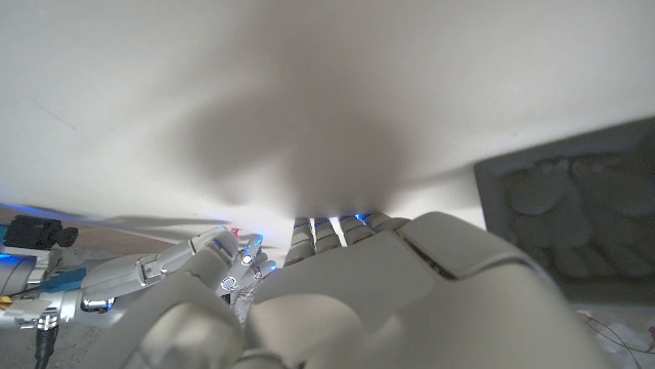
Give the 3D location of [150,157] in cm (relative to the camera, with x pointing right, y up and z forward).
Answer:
(-7.6, 1.3, 10.2)

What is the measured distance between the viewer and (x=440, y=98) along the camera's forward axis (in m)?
0.06

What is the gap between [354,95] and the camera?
64mm

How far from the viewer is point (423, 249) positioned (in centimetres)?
6.6

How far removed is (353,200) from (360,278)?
5.8 cm

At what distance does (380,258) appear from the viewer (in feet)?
0.22

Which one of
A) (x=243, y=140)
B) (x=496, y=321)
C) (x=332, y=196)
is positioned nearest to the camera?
(x=496, y=321)

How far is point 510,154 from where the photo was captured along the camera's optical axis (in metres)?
0.08

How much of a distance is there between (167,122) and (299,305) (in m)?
0.07

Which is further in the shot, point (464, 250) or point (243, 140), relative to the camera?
point (243, 140)

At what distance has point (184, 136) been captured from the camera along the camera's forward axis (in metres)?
0.09

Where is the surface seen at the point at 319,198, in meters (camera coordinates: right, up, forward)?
(-0.001, -0.004, 0.121)

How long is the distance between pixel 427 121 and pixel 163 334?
0.09 metres

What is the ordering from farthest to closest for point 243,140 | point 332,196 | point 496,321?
1. point 332,196
2. point 243,140
3. point 496,321

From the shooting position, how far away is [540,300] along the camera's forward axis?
47mm

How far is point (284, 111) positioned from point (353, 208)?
0.07 m

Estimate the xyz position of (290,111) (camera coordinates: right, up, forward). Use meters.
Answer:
(-0.010, 0.022, 0.071)

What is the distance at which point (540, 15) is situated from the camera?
0.146 ft

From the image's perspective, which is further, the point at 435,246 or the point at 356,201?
the point at 356,201

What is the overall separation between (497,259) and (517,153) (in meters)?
0.04

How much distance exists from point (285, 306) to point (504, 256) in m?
0.06

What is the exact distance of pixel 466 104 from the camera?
63mm
